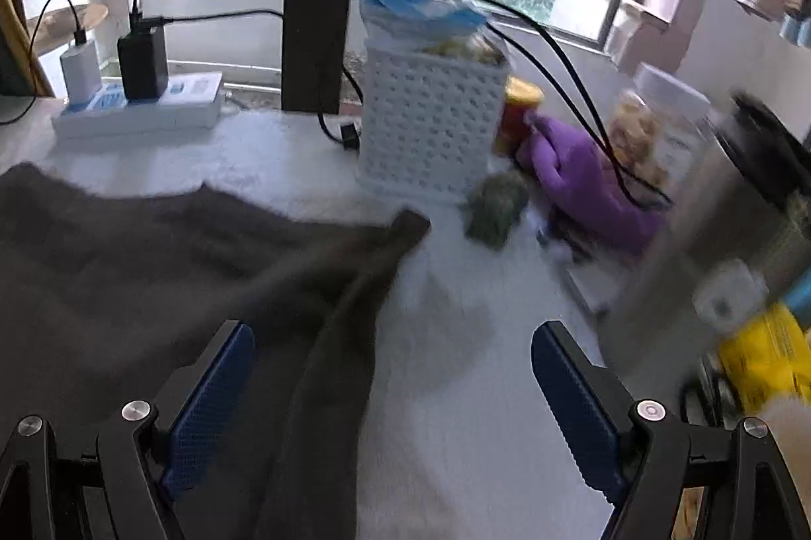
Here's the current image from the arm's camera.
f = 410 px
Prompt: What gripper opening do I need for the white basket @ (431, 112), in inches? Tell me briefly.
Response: Side to side, the width of the white basket @ (431, 112) is about 3.6 inches.

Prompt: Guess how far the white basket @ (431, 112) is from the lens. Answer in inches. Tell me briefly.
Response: The white basket @ (431, 112) appears at a camera distance of 10.4 inches.

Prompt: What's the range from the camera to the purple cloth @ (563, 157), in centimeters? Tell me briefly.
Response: In camera coordinates, the purple cloth @ (563, 157) has a depth of 28.3 centimeters.

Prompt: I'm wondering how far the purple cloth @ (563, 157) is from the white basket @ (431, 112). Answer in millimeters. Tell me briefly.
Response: distance from the white basket @ (431, 112) to the purple cloth @ (563, 157) is roughly 106 millimeters

